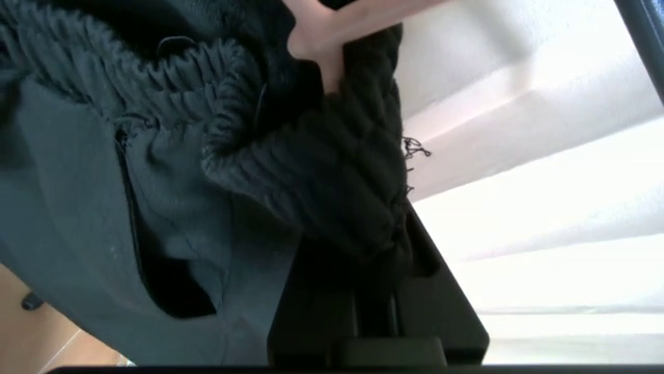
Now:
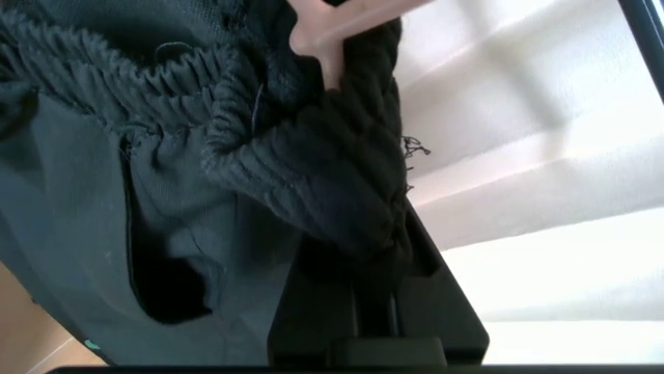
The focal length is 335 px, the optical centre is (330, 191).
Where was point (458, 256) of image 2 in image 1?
[438, 202]
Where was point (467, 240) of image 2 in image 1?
[446, 185]
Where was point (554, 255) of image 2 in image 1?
[532, 189]
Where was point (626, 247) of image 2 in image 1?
[600, 172]
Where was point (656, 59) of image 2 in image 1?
out of view
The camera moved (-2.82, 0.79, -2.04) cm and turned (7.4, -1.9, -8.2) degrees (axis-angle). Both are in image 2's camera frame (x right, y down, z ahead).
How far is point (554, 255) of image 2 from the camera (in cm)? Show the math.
In image 1: (532, 189)
Lens distortion: small
Without the rotation = (532, 189) rotated by (-7.4, 1.9, 8.2) degrees = (545, 264)
Disparity in x = 545 - 554 = -9 px, too small to triangulate
Estimated depth ≈ 51.3 cm
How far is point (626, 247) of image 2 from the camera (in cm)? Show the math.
In image 1: (600, 172)
Lens distortion: small
Without the rotation = (600, 172) rotated by (-7.4, 1.9, 8.2) degrees = (618, 256)
Disparity in y = 256 - 247 = 9 px, too small to triangulate
Estimated depth ≈ 44.6 cm
